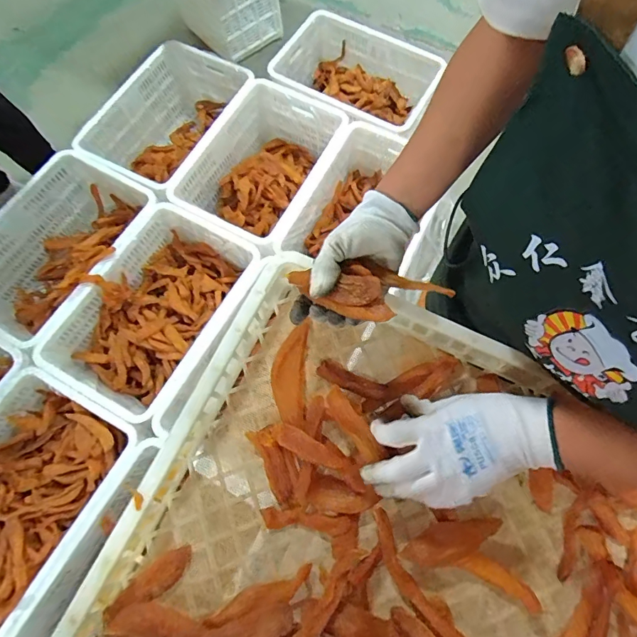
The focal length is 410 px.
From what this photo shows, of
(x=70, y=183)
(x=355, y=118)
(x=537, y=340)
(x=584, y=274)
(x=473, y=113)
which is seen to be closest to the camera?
(x=584, y=274)

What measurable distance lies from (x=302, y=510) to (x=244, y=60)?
5.857 ft

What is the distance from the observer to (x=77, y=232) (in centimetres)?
148.7

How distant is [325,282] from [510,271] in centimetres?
16.3

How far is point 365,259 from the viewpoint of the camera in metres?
0.408

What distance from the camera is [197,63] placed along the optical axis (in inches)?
53.76

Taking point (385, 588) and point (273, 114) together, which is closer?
point (385, 588)

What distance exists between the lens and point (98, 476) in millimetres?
1024

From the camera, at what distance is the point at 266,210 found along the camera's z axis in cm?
133.6

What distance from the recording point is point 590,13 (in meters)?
0.175

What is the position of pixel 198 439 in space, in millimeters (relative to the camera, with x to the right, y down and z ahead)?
(-123, 124, 446)

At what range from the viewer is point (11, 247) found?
1354mm

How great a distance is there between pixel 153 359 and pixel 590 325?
1.144 m

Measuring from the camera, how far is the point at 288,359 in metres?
0.462

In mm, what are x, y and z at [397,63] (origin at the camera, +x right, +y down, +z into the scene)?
(281, -909, 1370)

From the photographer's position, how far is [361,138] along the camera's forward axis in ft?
4.064

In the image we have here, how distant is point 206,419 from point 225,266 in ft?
2.991

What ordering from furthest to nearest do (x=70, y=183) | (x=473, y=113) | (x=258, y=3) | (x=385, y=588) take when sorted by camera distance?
(x=258, y=3) > (x=70, y=183) > (x=385, y=588) > (x=473, y=113)

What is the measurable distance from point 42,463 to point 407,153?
1.138 m

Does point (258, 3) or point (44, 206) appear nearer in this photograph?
point (44, 206)

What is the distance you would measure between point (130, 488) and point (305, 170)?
1087 millimetres

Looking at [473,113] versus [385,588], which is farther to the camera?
[385,588]

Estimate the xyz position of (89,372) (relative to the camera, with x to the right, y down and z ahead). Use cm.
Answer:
(-63.6, 14.7, 120.6)
